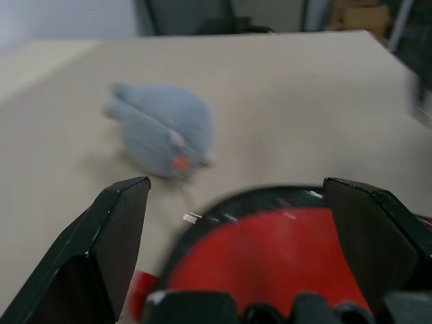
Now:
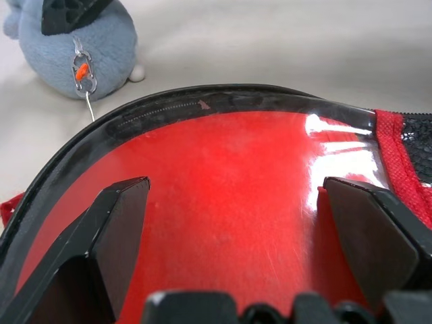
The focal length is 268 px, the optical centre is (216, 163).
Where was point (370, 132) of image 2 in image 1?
out of view
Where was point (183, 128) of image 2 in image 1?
[273, 222]
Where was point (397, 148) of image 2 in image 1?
out of view
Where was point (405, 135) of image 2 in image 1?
out of view
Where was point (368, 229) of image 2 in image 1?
on the gripper
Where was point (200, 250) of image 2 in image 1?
out of view
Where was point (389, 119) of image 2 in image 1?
out of view
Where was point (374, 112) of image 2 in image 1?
out of view
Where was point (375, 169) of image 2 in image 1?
out of view
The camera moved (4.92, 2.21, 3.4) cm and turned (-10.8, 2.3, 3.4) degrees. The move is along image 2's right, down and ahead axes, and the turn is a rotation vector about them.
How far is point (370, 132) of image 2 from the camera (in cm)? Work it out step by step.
Same point in image 1: out of view, so can't triangulate
Depth ≈ 12.6 cm
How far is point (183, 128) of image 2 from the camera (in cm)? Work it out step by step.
Same point in image 1: (273, 222)
Lens distortion: small
Corrected for the turn = (273, 222) rotated by (10.8, -2.3, -3.4) degrees = (263, 167)
Shift in x = 263 - 183 = 80 px
Pixels from centre = 263 - 216 = 47 px
Depth = (focal length * move right - pixels from centre * move ahead) / shift = (268 * 4.92 - 47 * 3.4) / 80 = (1318.56 - 159.8) / 80 = 1158.76 / 80 = 14.5 cm
